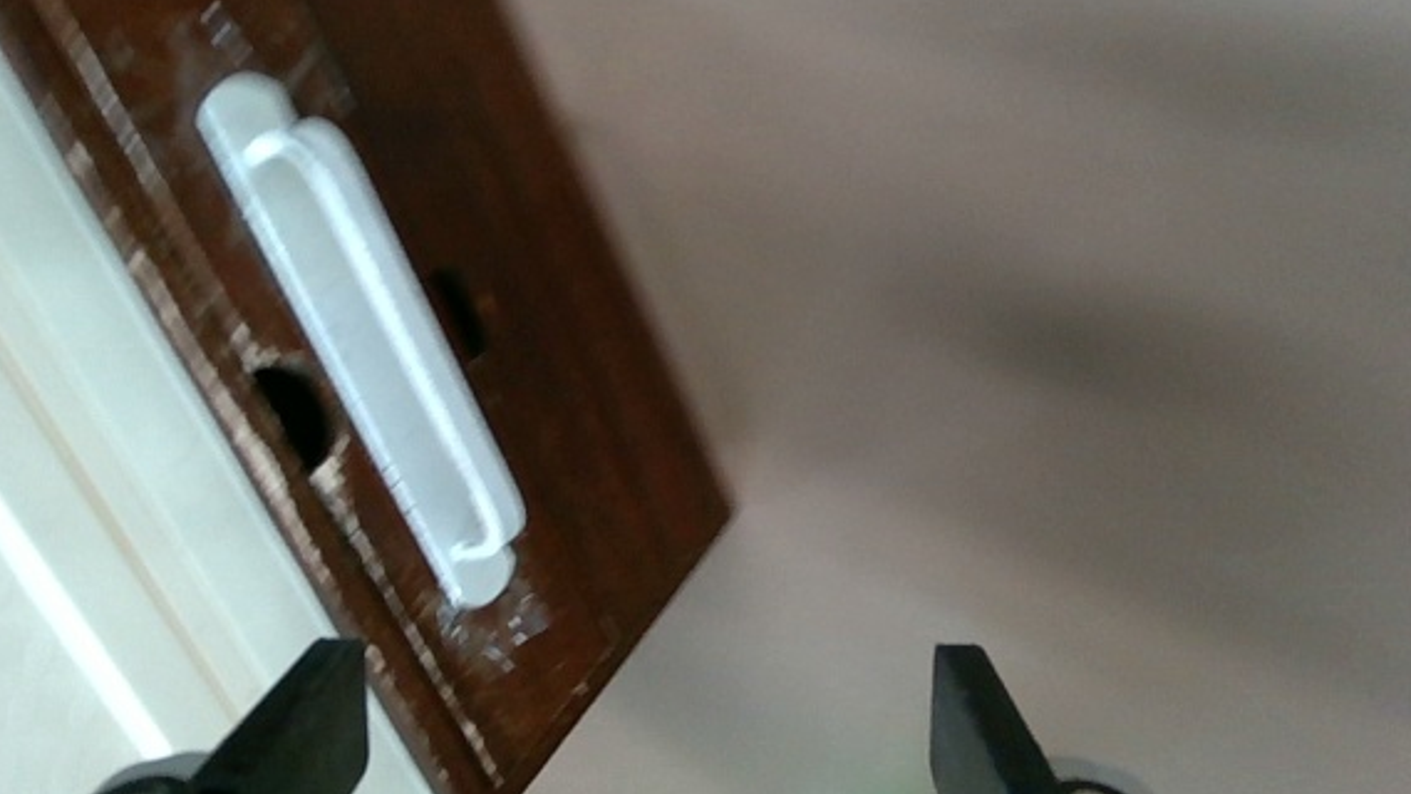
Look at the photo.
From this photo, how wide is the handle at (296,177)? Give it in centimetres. 4.0 centimetres
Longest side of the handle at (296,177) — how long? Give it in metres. 0.214 metres
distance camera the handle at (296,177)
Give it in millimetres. 331 millimetres
